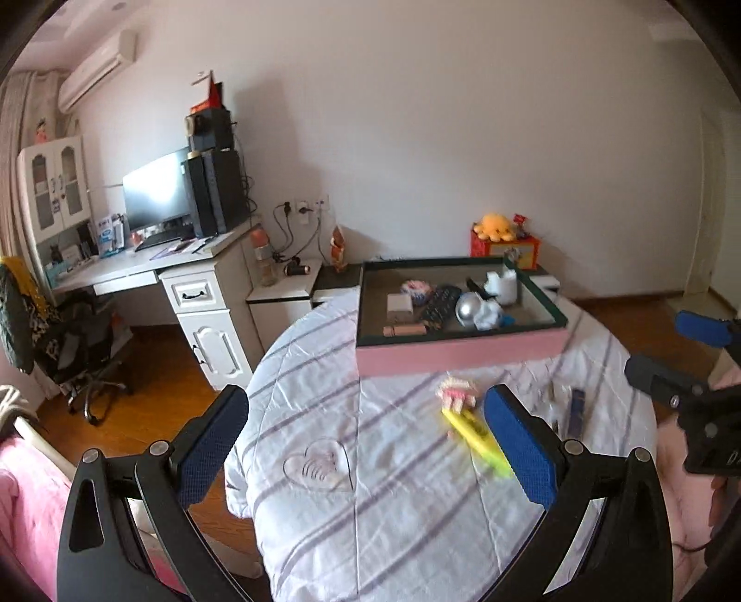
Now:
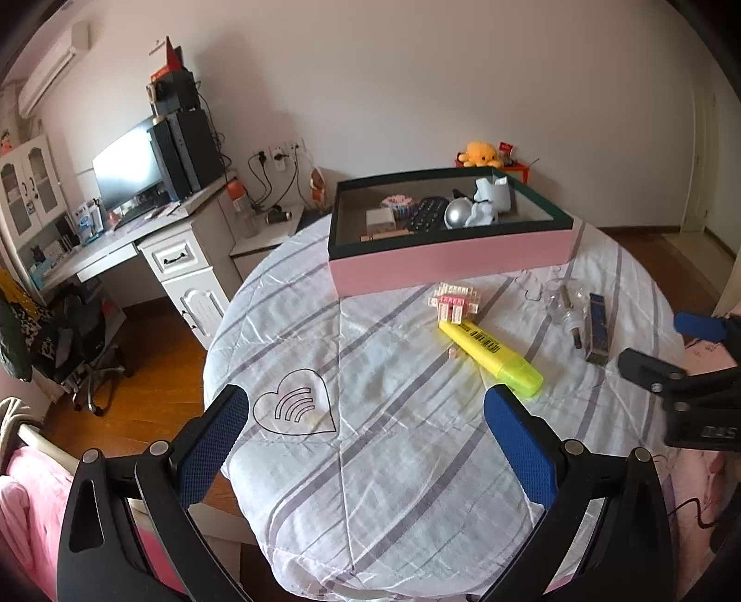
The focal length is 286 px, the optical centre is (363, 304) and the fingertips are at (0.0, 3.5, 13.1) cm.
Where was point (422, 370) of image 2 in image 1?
[425, 447]
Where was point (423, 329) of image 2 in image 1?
[429, 413]
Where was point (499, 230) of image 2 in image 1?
[502, 331]
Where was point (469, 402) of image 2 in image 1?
[459, 475]
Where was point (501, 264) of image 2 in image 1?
[501, 357]
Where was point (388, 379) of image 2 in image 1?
[397, 453]
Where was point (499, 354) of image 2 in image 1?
[487, 441]
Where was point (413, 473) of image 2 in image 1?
[411, 525]
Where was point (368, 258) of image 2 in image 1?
[388, 349]
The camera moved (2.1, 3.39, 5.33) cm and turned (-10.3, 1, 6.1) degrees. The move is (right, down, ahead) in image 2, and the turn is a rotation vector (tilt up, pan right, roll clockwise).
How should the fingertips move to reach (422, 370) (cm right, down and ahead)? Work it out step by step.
Same point in image 1: (425, 447)
Lens distortion: too large to triangulate
Estimated depth ≈ 21.0 cm
Right of the camera ≈ 4.5 cm
Down from the camera ≈ 5.0 cm
Offset = (right, down, depth) − fingertips = (4.5, 5.0, 21.0) − (0.0, 3.5, 13.1) = (4.5, 1.5, 7.9) cm
Between the fingers? no
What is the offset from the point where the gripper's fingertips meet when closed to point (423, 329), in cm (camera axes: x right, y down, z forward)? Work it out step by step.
Same point in image 1: (429, 413)
Lens distortion: too large to triangulate
Estimated depth ≈ 24.3 cm
Right of the camera = (x − centre x) × depth / focal length = (423 − 363) × 24.3 / 286 = 5.1 cm
Down from the camera = (y − centre y) × depth / focal length = (329 − 304) × 24.3 / 286 = 2.1 cm
Offset = (right, down, depth) − fingertips = (5.1, 2.1, 24.3) − (0.0, 3.5, 13.1) = (5.1, -1.4, 11.2) cm
Between the fingers? no
